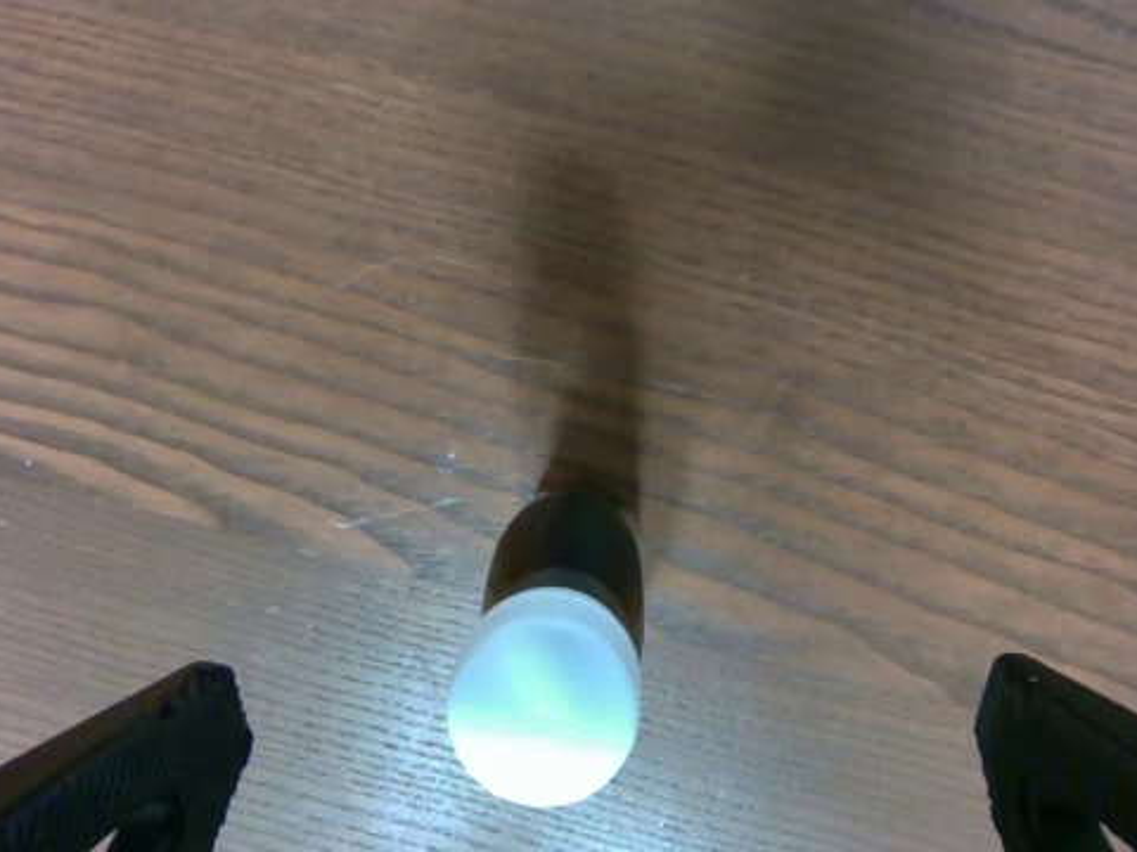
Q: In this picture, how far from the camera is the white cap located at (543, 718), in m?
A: 0.113
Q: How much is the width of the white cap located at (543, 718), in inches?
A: 1.1
